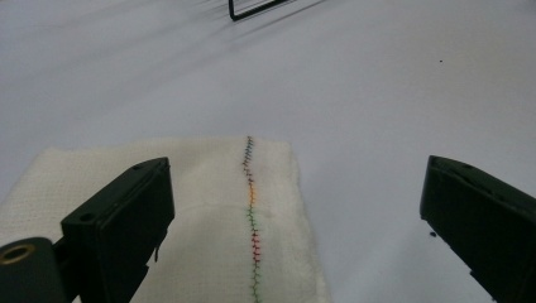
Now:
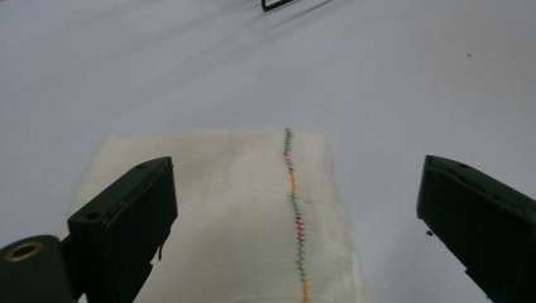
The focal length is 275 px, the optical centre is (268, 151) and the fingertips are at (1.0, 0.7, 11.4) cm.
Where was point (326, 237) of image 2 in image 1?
[286, 257]
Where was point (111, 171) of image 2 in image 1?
[42, 188]
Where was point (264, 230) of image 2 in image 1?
[215, 250]
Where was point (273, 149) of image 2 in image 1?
[232, 159]
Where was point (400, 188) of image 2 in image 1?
[372, 197]
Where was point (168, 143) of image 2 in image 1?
[113, 154]
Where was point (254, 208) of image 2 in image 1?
[205, 225]
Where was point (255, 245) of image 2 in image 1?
[204, 268]
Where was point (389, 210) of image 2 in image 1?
[361, 222]
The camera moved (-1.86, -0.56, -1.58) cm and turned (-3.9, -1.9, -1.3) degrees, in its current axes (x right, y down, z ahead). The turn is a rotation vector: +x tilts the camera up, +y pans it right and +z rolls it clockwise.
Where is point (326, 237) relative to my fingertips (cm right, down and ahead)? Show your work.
In image 1: (286, 257)
Lens distortion: small
With the camera's turn undone = (286, 257) rotated by (3.9, 1.9, 1.3) degrees = (293, 237)
Shift in x = 293 - 326 = -33 px
Pixels from centre = 293 - 268 = 25 px
Depth = (focal length * move right - pixels from centre * move ahead) / shift = (275 * (-1.86) - 25 * (-1.58)) / (-33) = (-511.5 - (-39.5)) / (-33) = -472 / (-33) = 14.3 cm
Right of the camera = (x - centre x) * depth / focal length = (326 - 268) * 14.3 / 275 = 3.0 cm
Down from the camera = (y - centre y) * depth / focal length = (237 - 151) * 14.3 / 275 = 4.5 cm
Offset = (right, down, depth) - fingertips = (3.0, 4.5, 14.3) - (1.0, 0.7, 11.4) = (2.0, 3.8, 2.9) cm
Would the fingertips close on that exact spot? no
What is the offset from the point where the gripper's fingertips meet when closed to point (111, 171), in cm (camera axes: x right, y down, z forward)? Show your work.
In image 1: (42, 188)
Lens distortion: small
With the camera's turn undone = (42, 188) rotated by (3.9, 1.9, 1.3) degrees = (58, 164)
Shift in x = 58 - 111 = -53 px
Pixels from centre = 58 - 268 = -210 px
Depth = (focal length * move right - pixels from centre * move ahead) / shift = (275 * (-1.86) - (-210) * (-1.58)) / (-53) = (-511.5 - 331.8) / (-53) = -843.3 / (-53) = 15.9 cm
Right of the camera = (x - centre x) * depth / focal length = (111 - 268) * 15.9 / 275 = -9.1 cm
Down from the camera = (y - centre y) * depth / focal length = (171 - 151) * 15.9 / 275 = 1.2 cm
Offset = (right, down, depth) - fingertips = (-9.1, 1.2, 15.9) - (1.0, 0.7, 11.4) = (-10.1, 0.5, 4.5) cm
Would the fingertips close on that exact spot? no
